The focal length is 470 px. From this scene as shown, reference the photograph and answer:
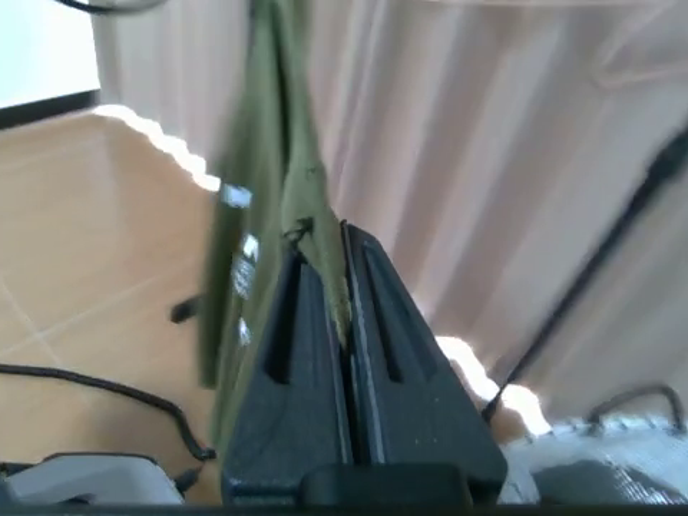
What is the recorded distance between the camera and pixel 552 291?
3.606 ft

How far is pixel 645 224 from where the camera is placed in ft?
3.043

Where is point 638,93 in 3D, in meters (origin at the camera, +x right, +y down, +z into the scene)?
(0.488, -0.274, 0.827)

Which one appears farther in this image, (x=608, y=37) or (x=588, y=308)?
(x=588, y=308)

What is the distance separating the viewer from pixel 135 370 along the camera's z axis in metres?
1.119

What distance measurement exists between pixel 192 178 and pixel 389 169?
2.653ft

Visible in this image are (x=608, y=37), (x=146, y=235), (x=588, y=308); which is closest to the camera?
(x=608, y=37)

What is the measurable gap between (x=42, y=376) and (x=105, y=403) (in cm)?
18.1

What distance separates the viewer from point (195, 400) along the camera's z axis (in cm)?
106.7

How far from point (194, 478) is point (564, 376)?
2.963 ft

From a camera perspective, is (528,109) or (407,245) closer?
(528,109)

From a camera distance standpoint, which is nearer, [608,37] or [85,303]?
[608,37]

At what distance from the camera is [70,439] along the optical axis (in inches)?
37.72

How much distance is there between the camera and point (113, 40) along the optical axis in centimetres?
154.1

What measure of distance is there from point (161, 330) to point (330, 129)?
27.20 inches

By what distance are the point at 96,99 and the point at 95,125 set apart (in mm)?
142

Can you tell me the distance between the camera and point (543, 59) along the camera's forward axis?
877 millimetres

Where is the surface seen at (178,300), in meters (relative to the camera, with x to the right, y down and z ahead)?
(-0.462, 0.119, 1.260)

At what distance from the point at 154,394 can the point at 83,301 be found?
0.379 meters

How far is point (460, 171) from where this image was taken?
107.8 centimetres

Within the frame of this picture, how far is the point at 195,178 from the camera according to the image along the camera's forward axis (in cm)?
164.9

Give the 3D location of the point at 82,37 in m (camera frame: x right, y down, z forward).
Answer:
(-1.102, -0.929, 1.859)

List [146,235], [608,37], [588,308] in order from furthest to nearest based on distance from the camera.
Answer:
[146,235], [588,308], [608,37]
